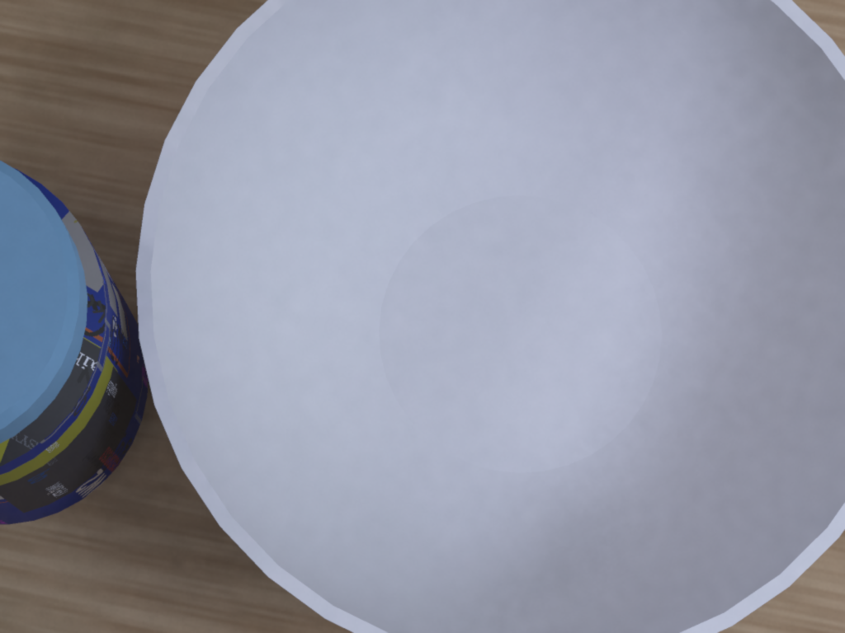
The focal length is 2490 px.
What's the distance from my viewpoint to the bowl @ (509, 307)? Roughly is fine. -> From the viewpoint of this photo, the bowl @ (509, 307) is 22 inches away.
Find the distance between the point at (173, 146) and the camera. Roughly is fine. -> From the viewpoint of this photo, the point at (173, 146) is 20 inches away.
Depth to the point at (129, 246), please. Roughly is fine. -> The distance between the lens and the point at (129, 246) is 23 inches.
